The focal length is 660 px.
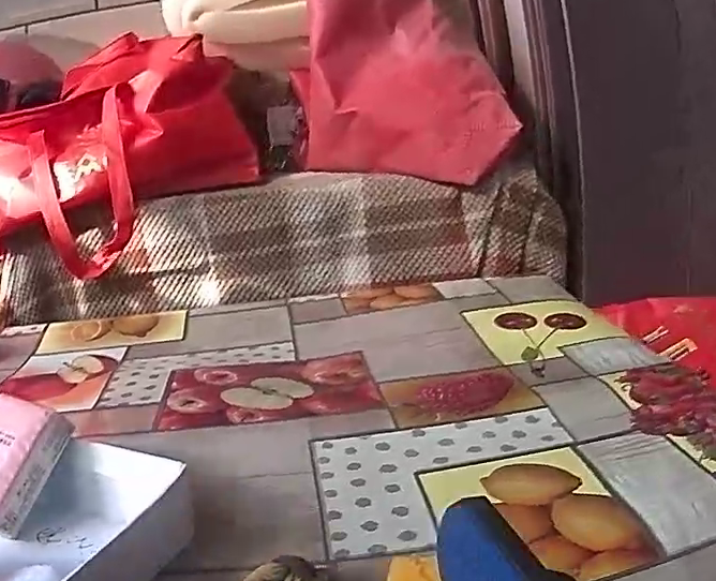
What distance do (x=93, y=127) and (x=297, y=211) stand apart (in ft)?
0.930

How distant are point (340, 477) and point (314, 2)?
61.0cm

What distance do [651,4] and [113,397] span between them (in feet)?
2.677

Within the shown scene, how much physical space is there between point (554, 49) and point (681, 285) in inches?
14.00

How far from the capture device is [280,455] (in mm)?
397

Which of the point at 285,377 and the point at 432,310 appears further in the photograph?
the point at 432,310

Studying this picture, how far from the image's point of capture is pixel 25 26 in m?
1.035

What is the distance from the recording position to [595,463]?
359 mm

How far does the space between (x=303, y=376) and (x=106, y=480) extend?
0.222m

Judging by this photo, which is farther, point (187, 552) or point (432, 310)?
point (432, 310)

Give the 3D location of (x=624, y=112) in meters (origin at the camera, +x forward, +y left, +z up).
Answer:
(0.802, -0.363, 0.227)

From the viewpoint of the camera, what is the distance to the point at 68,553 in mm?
288

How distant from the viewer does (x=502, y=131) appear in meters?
0.759

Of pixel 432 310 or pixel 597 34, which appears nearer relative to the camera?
pixel 432 310

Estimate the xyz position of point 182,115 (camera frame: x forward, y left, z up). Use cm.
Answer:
(78.4, 21.1, 22.0)

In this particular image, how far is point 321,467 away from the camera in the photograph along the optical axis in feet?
1.254

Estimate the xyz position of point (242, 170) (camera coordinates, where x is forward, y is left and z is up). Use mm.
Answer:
(843, 146, 156)

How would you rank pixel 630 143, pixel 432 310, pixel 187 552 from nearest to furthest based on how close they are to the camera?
1. pixel 187 552
2. pixel 432 310
3. pixel 630 143

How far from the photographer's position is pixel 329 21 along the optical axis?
0.772 meters

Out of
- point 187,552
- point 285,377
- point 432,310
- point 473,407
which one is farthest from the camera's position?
point 432,310

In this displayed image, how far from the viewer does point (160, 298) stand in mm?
826

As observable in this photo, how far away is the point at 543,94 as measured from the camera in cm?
87.0

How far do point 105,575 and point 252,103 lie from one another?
2.700 ft
